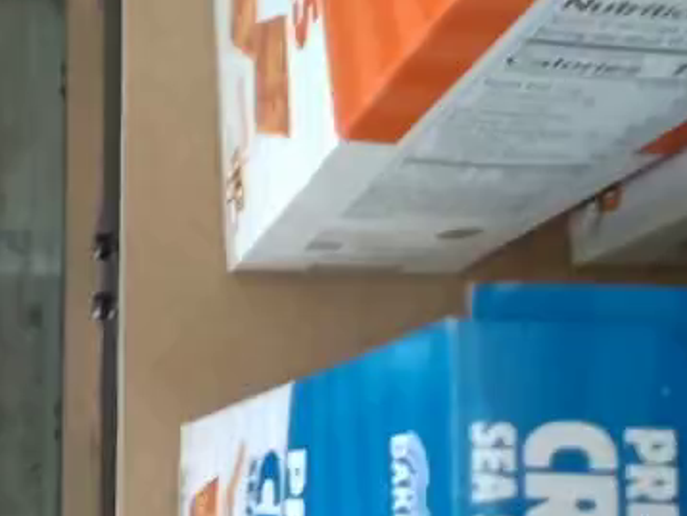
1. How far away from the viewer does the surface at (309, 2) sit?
23.2 centimeters
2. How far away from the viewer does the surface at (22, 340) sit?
102.4 centimeters
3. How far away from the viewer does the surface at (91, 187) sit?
100.5 centimeters
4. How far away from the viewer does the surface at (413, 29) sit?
17.5 centimeters
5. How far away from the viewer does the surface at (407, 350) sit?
14.6 centimeters
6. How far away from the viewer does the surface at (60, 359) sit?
102.7 centimeters
